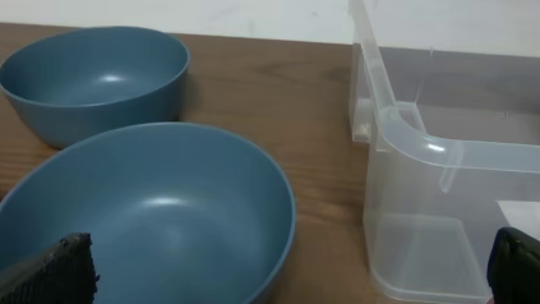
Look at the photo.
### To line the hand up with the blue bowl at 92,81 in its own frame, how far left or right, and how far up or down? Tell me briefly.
You'd move 214 mm left and 106 mm down.

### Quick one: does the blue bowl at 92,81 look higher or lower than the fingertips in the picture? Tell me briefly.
In the picture, the blue bowl at 92,81 appears higher than the fingertips.

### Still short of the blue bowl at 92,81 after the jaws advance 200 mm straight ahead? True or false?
true

